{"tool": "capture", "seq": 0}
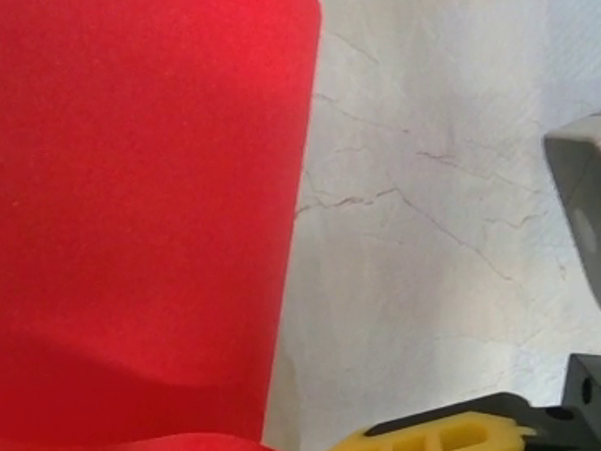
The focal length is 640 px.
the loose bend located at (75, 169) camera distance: 0.12 m
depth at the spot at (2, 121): 0.11 m
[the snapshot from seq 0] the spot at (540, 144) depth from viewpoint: 0.27 m
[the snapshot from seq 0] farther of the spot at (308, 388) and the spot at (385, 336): the spot at (385, 336)
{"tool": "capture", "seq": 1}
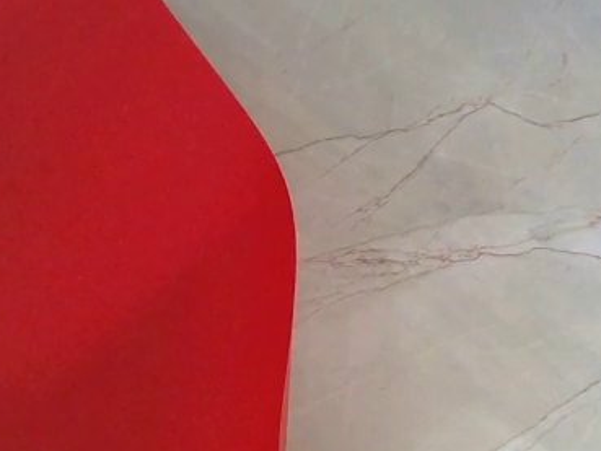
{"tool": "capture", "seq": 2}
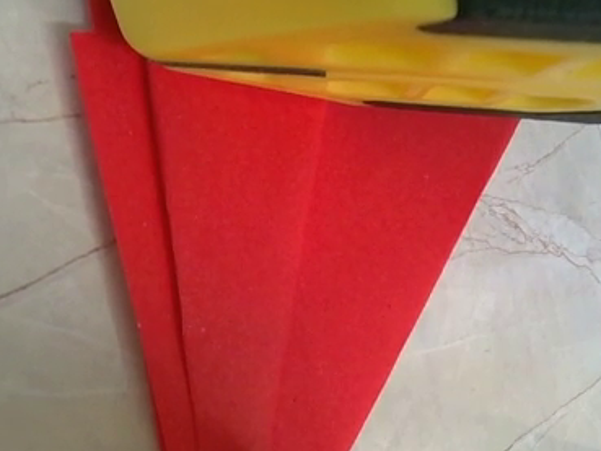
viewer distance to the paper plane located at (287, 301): 0.09 m
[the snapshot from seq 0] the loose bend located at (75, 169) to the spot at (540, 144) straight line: 0.21 m
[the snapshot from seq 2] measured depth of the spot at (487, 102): 0.09 m
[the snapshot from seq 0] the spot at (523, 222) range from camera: 0.26 m
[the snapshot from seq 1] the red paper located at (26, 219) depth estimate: 0.13 m
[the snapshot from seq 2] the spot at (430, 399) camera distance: 0.12 m
